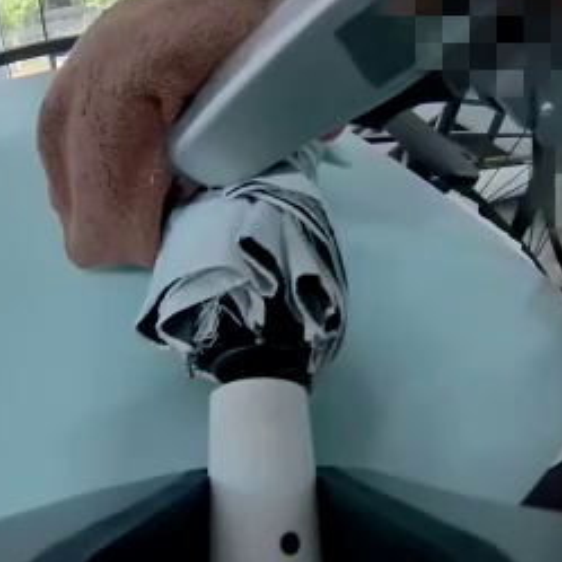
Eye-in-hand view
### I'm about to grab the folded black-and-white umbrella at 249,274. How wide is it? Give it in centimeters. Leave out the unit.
5.9

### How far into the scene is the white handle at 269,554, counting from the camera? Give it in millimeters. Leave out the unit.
77

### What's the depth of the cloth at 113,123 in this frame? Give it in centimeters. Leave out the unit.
9.1

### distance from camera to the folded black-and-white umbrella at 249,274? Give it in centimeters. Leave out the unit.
9.8

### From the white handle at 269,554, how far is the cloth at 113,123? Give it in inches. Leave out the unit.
5.1

